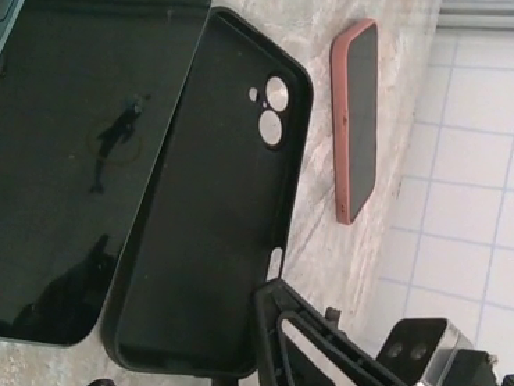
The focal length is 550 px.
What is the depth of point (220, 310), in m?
0.25
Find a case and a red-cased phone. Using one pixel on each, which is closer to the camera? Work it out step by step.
Case: pixel (211, 192), depth ~ 23.5 cm
Red-cased phone: pixel (356, 121), depth ~ 40.5 cm
Depths: 23.5 < 40.5
Closer to the camera: case
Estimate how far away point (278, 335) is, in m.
0.20
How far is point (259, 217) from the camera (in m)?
0.27
